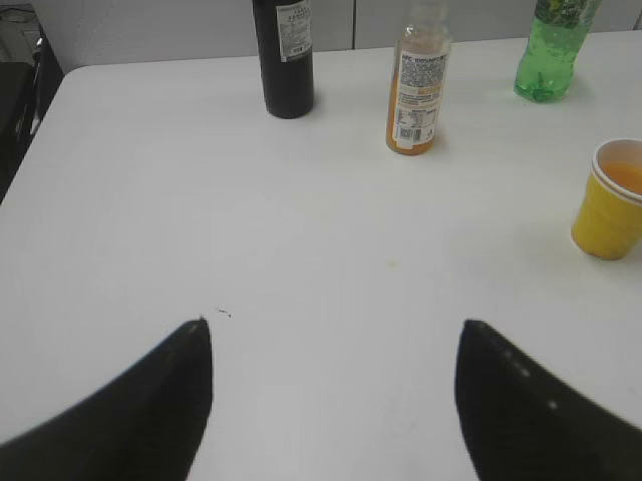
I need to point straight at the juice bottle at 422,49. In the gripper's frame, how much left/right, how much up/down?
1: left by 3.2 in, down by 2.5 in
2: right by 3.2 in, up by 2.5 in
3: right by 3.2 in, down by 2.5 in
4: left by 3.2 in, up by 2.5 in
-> 2
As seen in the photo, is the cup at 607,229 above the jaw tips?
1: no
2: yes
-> 2
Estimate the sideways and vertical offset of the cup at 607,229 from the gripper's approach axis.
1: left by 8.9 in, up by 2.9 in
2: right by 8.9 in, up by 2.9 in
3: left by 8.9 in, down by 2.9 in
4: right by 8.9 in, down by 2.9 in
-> 4
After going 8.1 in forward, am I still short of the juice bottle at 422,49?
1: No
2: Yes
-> 2
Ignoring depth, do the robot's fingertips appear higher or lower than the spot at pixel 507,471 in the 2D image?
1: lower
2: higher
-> 2
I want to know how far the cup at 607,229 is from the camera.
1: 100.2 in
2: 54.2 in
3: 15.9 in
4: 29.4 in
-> 3
